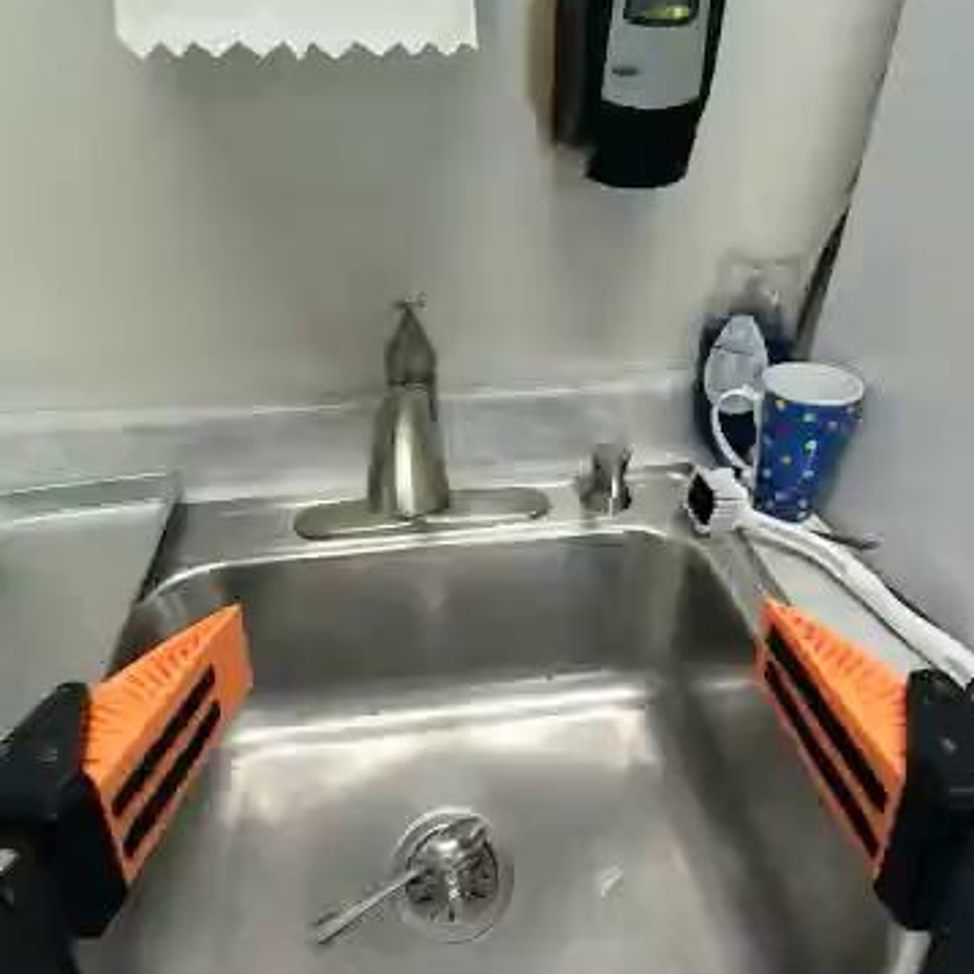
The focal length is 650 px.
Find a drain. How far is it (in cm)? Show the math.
Pixel: (455, 907)
Edges: (420, 874), (510, 874)
Size in the image = 510 - 420 = 90 px
Real size ~ 8.1 cm
Depth = focal length * real size / size in the image = 650 * 8.1 / 90 = 58.5 cm
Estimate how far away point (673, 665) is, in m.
0.672
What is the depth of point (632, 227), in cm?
64.4
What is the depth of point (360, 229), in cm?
61.0
